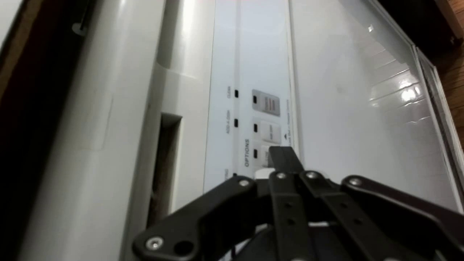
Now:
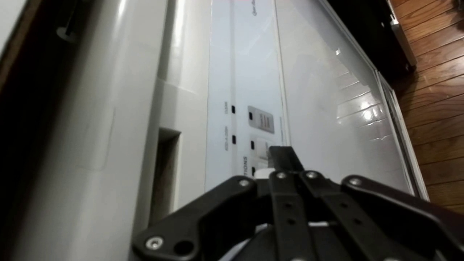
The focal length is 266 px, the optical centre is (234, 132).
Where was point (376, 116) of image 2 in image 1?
[412, 97]
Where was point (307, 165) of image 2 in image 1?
[320, 147]
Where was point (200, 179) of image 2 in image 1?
[200, 160]
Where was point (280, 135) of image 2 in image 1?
[286, 117]
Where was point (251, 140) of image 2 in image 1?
[254, 123]
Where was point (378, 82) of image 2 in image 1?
[416, 59]
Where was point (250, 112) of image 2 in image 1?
[254, 96]
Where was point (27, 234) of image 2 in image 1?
[41, 204]
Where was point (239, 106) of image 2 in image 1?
[243, 89]
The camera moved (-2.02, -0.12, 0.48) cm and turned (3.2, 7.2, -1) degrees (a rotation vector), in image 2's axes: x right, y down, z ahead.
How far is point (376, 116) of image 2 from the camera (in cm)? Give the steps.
Match in image 1: (412, 97)
Lens distortion: small
Corrected for the turn = (412, 97) rotated by (-3.2, -7.2, 1) degrees = (367, 117)
Disparity in x = 367 - 376 = -9 px, too small to triangulate
Depth ≈ 53.6 cm
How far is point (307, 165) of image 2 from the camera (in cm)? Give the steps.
Match in image 1: (320, 147)
Lens distortion: small
Corrected for the turn = (320, 147) rotated by (-3.2, -7.2, 1) degrees = (284, 162)
Disparity in x = 284 - 307 = -23 px
Pixels from centre = 284 - 234 = 50 px
Depth = (focal length · move right - pixels from centre · move ahead) / disparity = (266 · (-2.02) - 50 · 0.48) / (-23) = (-537.32 - 24) / (-23) = -561.32 / (-23) = 24.4 cm
